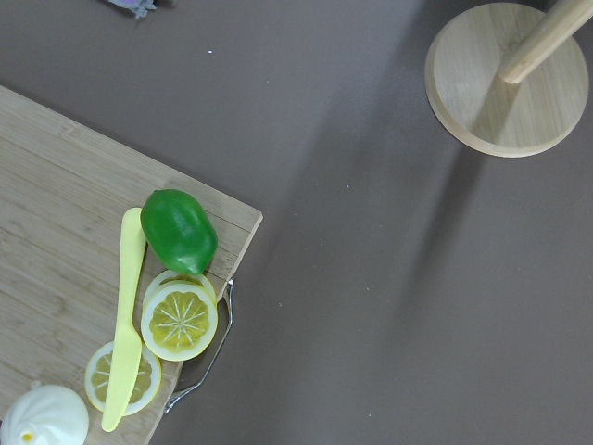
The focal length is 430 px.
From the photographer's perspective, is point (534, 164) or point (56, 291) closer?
point (56, 291)

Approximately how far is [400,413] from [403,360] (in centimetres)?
4.2

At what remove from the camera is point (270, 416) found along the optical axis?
13.72 inches

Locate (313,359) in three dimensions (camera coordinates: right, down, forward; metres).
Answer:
(0.013, 0.115, 0.357)

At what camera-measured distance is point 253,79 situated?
39.7 cm

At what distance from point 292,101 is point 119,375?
0.893 feet

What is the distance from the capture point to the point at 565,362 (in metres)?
0.359

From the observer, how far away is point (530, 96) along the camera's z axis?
0.386 m

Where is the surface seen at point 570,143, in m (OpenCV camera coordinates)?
(0.250, -0.071, 0.391)

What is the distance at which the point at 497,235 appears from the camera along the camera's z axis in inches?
14.80

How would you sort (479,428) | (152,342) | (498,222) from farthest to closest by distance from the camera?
(498,222)
(479,428)
(152,342)

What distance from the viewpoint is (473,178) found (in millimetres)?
384

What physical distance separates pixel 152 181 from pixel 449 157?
26.4 cm

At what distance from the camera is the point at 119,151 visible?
372 mm

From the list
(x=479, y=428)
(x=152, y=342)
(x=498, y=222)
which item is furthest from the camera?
(x=498, y=222)

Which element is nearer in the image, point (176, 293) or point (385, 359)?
point (176, 293)

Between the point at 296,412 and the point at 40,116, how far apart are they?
0.337 m

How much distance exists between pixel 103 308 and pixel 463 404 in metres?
0.305

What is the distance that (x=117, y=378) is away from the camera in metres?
0.331

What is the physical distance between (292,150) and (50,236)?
21.8cm

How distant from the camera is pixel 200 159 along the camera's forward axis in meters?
0.383

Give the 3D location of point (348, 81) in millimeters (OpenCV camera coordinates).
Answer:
(48, -130, 398)

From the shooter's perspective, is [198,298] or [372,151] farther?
[372,151]
